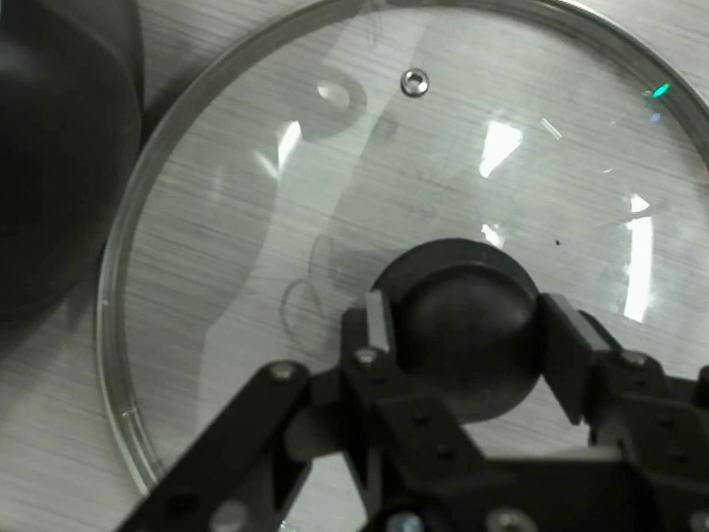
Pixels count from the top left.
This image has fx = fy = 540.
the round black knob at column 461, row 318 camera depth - 0.16 m.
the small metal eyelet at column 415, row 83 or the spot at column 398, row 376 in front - The spot at column 398, row 376.
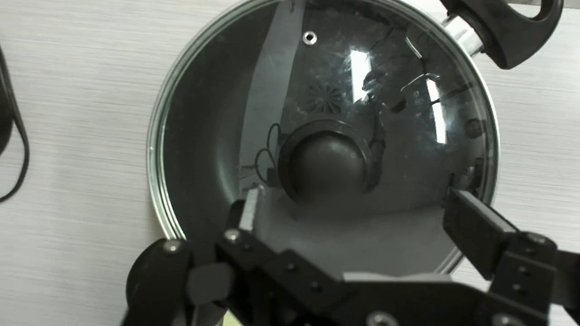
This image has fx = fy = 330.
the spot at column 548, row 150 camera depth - 0.33 m.
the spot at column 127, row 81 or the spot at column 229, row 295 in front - The spot at column 229, row 295.
